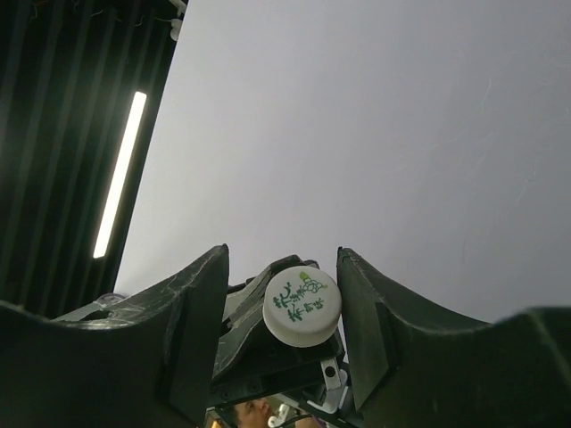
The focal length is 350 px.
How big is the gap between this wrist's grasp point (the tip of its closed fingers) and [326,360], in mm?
85

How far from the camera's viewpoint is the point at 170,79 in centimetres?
77.5

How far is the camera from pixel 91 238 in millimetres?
2529

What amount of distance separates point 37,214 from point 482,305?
97.20 inches

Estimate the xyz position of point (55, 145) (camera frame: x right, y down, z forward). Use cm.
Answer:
(-145.9, -42.9, 218.4)

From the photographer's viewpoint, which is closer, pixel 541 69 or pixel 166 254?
pixel 541 69

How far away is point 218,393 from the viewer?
0.210m

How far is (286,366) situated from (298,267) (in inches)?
3.30

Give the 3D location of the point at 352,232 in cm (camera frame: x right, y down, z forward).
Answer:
(13.4, 3.8, 71.0)

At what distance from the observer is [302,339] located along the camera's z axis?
4.98 inches

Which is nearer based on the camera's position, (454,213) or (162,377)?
(162,377)

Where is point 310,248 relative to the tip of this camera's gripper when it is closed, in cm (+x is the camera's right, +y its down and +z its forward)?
(5.1, 5.5, 58.5)

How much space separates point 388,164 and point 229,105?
35.4 cm

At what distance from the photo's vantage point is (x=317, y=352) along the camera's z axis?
0.653 feet

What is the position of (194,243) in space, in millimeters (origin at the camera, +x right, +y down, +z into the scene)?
(-212, 69, 800)

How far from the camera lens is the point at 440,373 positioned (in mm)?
54

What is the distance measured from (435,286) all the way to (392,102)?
1.207 feet

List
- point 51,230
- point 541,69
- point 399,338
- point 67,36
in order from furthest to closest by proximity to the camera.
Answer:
point 51,230 > point 67,36 > point 541,69 > point 399,338

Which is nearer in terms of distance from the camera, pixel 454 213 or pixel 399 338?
pixel 399 338

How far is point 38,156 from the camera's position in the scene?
6.934 feet

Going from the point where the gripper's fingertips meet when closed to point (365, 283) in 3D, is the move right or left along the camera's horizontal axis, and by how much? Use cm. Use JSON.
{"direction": "right", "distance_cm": 2.6}

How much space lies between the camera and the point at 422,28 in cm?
64.1

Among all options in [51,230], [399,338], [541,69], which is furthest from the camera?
[51,230]

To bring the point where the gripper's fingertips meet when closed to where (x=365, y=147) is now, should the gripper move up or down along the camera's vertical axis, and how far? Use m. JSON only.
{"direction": "up", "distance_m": 0.148}

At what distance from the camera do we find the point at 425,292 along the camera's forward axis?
686 mm

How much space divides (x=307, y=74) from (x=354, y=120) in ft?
0.442

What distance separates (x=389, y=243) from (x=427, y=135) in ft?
0.725
